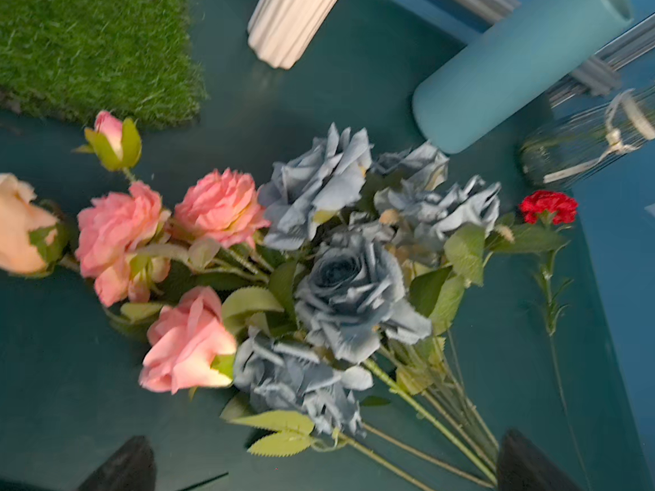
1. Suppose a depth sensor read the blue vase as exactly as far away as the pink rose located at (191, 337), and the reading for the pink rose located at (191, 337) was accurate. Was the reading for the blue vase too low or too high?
Too low.
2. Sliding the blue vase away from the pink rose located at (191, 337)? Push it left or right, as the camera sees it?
Right.
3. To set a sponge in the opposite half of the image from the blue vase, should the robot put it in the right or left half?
Left.
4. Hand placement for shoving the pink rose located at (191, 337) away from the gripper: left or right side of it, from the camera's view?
Right.
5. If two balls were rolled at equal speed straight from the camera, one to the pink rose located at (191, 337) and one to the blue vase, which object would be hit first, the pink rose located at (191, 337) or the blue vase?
The pink rose.
